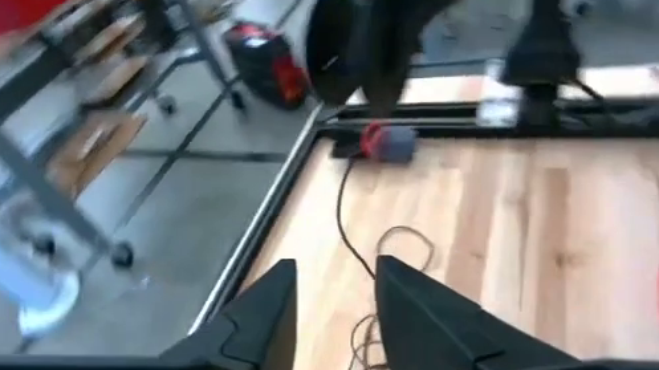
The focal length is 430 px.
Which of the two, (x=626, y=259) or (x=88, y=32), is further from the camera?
(x=88, y=32)

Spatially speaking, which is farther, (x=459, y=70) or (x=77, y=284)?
(x=459, y=70)

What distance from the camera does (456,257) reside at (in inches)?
21.80

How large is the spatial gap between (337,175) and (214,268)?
110.1 cm

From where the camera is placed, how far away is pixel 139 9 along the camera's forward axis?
129.89 inches

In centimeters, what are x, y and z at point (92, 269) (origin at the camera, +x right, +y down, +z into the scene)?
(-107.3, 38.3, 184.7)

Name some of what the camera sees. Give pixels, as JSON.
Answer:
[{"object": "wire", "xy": [369, 346]}]

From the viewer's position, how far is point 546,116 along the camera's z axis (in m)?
0.653

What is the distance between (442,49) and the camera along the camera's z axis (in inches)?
92.54

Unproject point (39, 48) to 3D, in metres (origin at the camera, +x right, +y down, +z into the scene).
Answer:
(-1.395, -0.657, 1.980)

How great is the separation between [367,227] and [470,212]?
0.462 feet

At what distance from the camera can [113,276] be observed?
1.779 meters

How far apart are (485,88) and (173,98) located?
99.97 inches

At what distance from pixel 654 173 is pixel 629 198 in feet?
0.181

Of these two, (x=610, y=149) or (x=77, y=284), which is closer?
(x=610, y=149)

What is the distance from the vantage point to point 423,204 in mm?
631

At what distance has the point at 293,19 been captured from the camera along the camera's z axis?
3.247 m

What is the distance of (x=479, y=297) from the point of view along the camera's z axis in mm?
508
